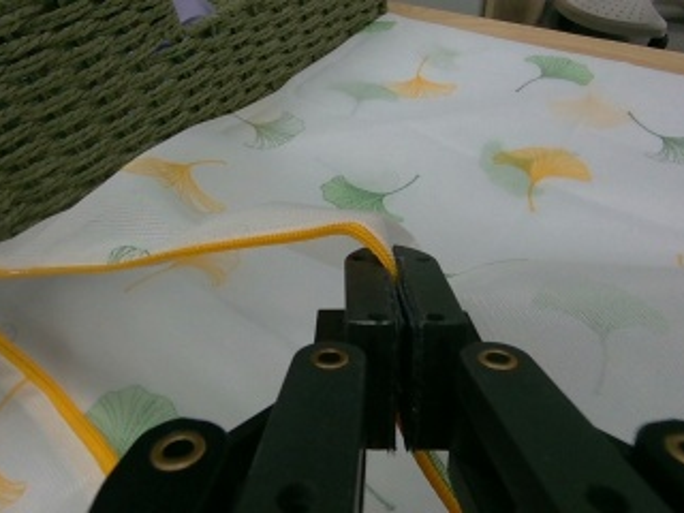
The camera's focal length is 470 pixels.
**Question:** Check whether the distance from the camera to the spot at 580,325 exceeds 10 cm. Reply YES or NO.
**Answer:** YES

**Question:** The spot at 313,379 and the spot at 323,289: which is further from the camera? Answer in a sentence.
**Answer:** Comparing the spot at 323,289 and the spot at 313,379, the more distant object is the spot at 323,289.

**Question:** Of the spot at 437,347 and the spot at 41,475, which one is farther from the camera? Answer in a sentence.
**Answer:** Comparing the spot at 41,475 with the spot at 437,347, the object at greater depth is the spot at 41,475.

